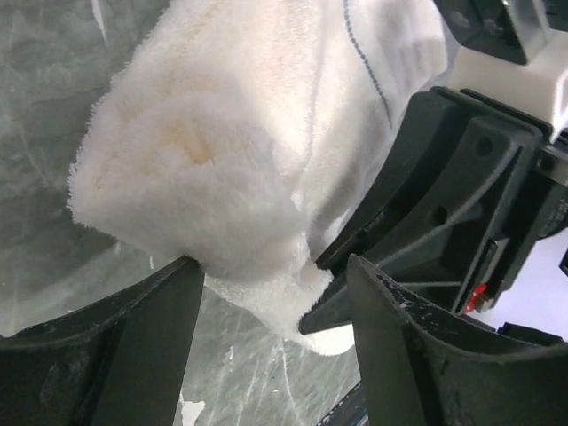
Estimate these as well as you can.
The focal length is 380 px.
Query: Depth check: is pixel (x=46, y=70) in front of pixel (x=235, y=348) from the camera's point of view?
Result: Yes.
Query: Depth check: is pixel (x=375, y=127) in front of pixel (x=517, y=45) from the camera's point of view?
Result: No.
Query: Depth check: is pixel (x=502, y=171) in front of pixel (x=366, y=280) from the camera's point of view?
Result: No.
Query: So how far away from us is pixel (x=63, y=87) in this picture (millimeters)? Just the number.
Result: 127
